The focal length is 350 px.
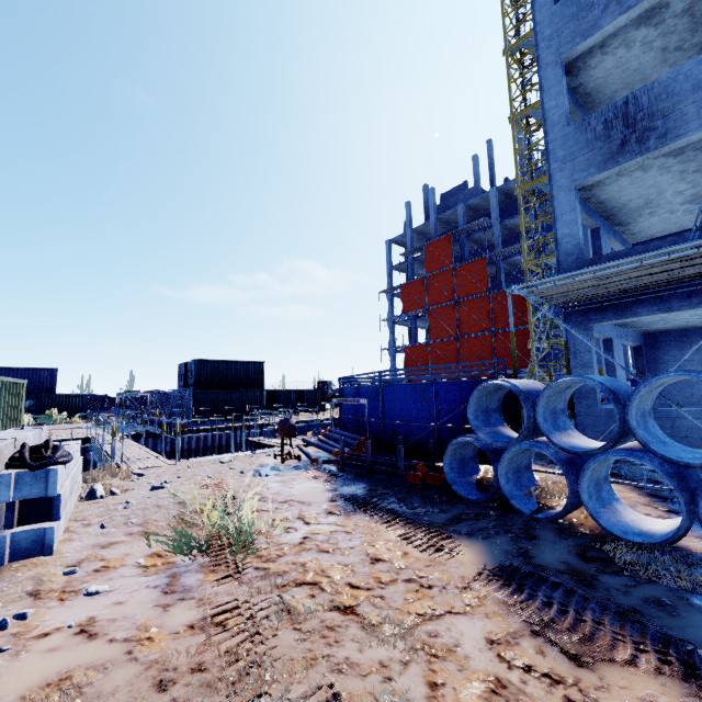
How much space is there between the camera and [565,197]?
33.0 ft

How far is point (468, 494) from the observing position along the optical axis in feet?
22.4

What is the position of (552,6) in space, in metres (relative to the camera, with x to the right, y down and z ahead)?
(6.11, -10.47, 10.65)

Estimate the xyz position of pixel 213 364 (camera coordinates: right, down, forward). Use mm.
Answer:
(-11625, 1158, 29641)

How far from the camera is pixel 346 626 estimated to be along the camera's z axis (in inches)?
129

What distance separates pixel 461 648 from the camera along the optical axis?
119 inches

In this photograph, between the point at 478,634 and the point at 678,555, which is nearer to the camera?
the point at 478,634

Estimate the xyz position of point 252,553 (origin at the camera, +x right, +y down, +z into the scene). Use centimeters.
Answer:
(-132, 272, 471)

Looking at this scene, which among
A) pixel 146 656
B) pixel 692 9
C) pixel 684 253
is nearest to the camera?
pixel 146 656

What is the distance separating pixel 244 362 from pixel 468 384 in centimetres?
2590

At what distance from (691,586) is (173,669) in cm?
506

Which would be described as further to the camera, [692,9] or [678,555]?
[692,9]

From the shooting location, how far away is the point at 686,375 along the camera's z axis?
441cm

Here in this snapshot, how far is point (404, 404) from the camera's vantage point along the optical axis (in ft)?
32.9

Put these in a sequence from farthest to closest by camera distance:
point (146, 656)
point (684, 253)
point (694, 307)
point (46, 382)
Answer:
point (46, 382) → point (694, 307) → point (684, 253) → point (146, 656)

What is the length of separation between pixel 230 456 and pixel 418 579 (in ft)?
30.9

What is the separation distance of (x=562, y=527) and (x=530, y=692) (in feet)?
10.5

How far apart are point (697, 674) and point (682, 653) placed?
28 cm

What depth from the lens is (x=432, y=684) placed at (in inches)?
104

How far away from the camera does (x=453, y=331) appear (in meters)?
38.5

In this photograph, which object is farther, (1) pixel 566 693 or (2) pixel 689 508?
(2) pixel 689 508

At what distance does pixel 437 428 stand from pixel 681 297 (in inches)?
249

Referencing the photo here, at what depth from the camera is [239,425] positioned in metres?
25.7
